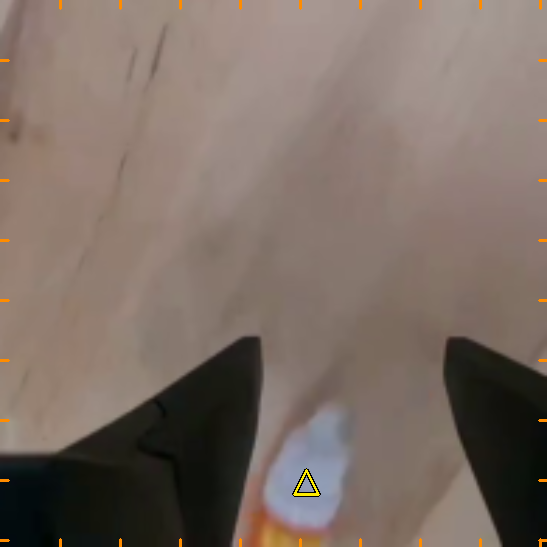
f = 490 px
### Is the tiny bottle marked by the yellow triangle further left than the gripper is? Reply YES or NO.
YES

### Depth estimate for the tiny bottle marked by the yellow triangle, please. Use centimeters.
12.7 cm

